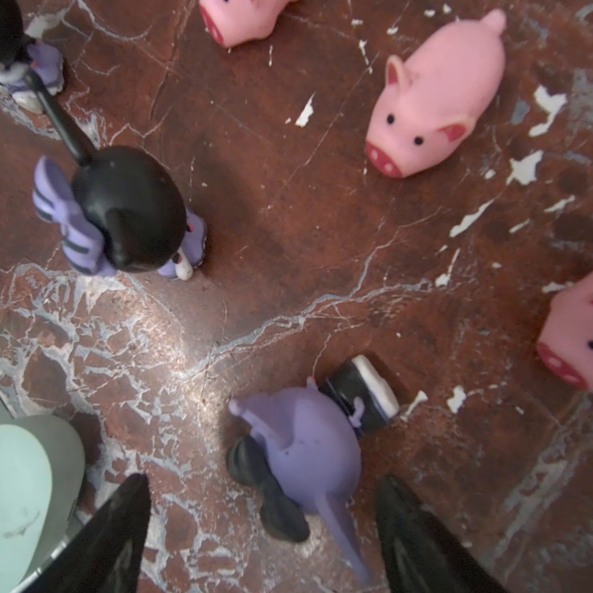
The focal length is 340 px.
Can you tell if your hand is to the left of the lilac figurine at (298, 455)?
Yes.
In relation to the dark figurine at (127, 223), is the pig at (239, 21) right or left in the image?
right
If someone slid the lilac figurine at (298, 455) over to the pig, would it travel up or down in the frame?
up
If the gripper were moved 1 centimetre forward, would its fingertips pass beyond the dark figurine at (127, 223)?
No.
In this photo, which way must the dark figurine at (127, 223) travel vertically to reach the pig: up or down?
up
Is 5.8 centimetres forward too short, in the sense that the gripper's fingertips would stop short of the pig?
Yes.
